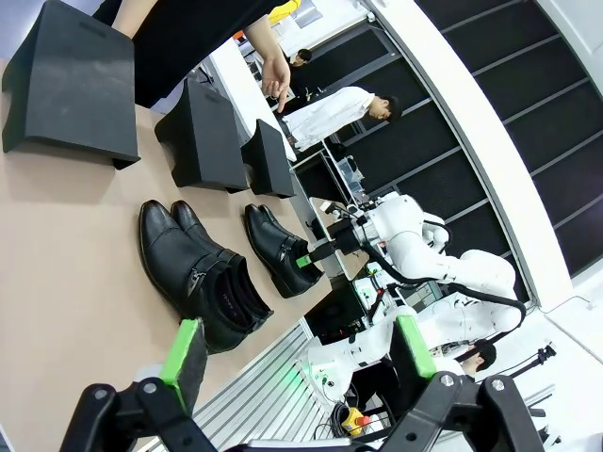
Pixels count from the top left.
Depth check: which is nearer the camera, the spot at pixel (308, 389) or the spot at pixel (215, 287)? Format: JSON
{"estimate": "spot at pixel (215, 287)"}
depth from camera for the spot at pixel (277, 414)
Use millimetres. Format: JSON
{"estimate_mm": 813}
For this image, determine the depth of the spot at pixel (40, 337). Use millimetres. Format: JSON
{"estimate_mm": 280}
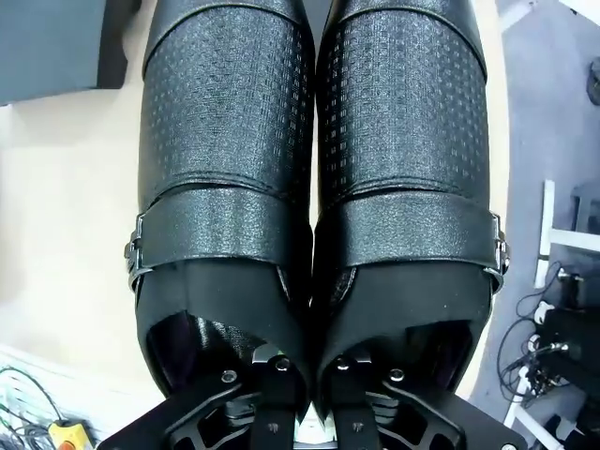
Depth check: which is nearer the camera, the spot at pixel (568, 131) or the spot at pixel (172, 137)? Format: JSON
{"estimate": "spot at pixel (172, 137)"}
depth from camera for the spot at pixel (172, 202)
Use millimetres. Format: JSON
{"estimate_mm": 101}
For this image, determine the depth of the spot at pixel (210, 239). Use millimetres. Format: JSON
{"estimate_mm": 96}
